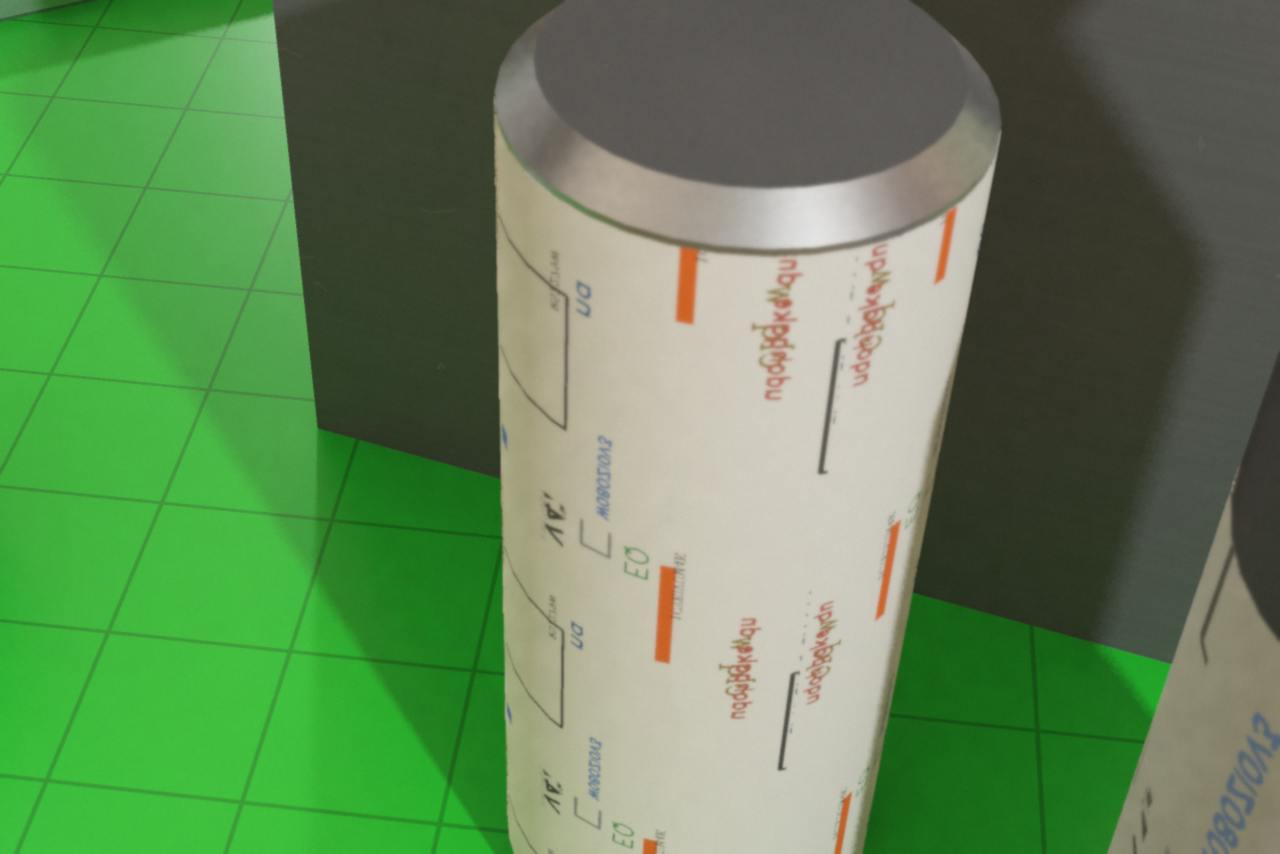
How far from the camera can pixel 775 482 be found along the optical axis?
0.204 meters

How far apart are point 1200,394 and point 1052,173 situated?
0.138ft

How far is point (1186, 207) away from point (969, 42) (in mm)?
38

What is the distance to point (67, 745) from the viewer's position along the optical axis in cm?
29.8

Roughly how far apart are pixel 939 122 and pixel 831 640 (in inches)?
2.57

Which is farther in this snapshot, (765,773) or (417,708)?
(417,708)

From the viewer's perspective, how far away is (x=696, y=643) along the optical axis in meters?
0.221

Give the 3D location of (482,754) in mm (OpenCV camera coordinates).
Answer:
(-24, 51, 299)

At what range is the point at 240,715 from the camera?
303 millimetres

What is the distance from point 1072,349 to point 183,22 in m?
0.256

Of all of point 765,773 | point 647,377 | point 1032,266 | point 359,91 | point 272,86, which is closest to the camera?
point 647,377

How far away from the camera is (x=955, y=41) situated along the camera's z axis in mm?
206

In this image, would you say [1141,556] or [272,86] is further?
[272,86]

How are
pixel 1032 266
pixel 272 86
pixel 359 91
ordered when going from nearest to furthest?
1. pixel 1032 266
2. pixel 359 91
3. pixel 272 86

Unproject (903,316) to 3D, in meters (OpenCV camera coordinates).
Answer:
(0.027, -0.011, 0.195)

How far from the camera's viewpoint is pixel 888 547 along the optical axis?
0.222 metres

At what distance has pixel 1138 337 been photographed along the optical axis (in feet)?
0.915

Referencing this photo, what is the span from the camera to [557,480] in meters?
0.215

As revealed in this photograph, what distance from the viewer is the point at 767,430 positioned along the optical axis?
0.199 metres

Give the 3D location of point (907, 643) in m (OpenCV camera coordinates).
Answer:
(0.044, 0.036, 0.319)

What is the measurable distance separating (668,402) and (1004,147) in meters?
0.091
